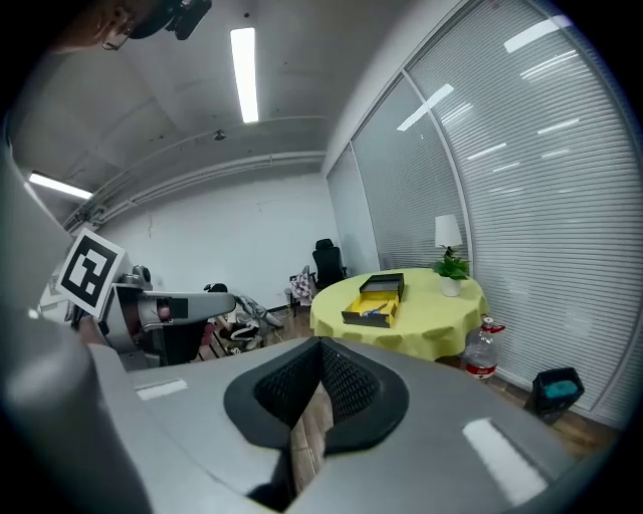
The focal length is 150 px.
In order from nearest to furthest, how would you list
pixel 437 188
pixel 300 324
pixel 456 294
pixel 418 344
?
1. pixel 418 344
2. pixel 456 294
3. pixel 437 188
4. pixel 300 324

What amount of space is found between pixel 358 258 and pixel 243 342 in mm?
2015

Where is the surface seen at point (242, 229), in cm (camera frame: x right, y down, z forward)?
(-147.5, -53.9, 262.9)

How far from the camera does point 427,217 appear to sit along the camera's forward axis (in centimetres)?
103.9

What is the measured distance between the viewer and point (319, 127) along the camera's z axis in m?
2.333

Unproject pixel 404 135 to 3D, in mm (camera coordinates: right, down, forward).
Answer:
(697, -1039, 975)

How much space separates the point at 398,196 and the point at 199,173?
2911 millimetres

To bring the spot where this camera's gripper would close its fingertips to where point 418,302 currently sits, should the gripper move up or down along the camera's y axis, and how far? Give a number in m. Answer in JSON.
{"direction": "down", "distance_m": 0.149}

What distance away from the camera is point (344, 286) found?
1148 millimetres

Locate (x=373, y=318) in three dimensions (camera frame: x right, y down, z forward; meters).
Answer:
(0.190, 0.224, 0.522)

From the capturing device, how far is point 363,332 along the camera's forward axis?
0.508 metres

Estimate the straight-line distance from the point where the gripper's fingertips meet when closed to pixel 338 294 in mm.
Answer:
912

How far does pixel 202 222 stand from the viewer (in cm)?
242.4

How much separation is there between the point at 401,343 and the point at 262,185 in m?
3.156

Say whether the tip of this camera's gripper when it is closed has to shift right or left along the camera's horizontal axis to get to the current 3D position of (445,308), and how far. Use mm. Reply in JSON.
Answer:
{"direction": "right", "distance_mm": 499}

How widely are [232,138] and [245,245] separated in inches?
80.72

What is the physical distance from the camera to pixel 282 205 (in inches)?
109.49

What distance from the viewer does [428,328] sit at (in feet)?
1.362

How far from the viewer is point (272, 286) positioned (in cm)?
278.8

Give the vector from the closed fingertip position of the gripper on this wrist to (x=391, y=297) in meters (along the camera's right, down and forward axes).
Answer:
(0.350, 0.142, 0.590)

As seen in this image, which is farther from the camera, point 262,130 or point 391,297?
point 262,130

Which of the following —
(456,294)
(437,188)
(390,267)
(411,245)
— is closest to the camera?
(456,294)

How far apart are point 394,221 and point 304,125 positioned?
8.060 ft

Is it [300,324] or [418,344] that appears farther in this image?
[300,324]

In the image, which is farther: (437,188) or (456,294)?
(437,188)

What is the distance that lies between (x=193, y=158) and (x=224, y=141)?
2.283 feet

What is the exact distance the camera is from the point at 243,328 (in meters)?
1.610
